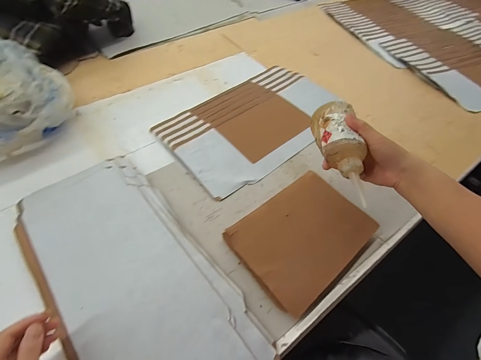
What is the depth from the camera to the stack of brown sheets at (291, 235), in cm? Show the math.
Edge pixels: (338, 191), (256, 280)
True size across the view ≈ 19.9 cm
Size in the image = sqrt((338 - 256)^2 + (280 - 191)^2) = 121 px
Focal length ≈ 240 px
Depth = focal length * true size / size in the image = 240 * 19.9 / 121 = 39.5 cm
